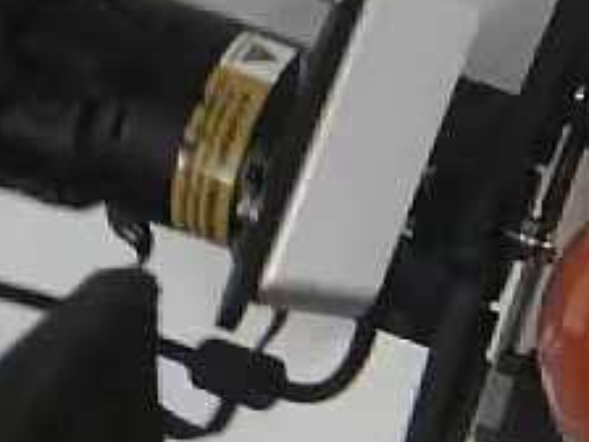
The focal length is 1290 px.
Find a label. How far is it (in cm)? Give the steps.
Pixel: (253, 64)
Edges: (191, 230), (261, 34)
Apparent size = sqrt((261 - 191)^2 + (230 - 34)^2) = 208 px
Real size: about 5.1 cm
Depth = focal length * real size / apparent size = 1290 * 5.1 / 208 = 31.6 cm
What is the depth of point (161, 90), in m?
0.311
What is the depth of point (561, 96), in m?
0.312
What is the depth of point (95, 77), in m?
0.311
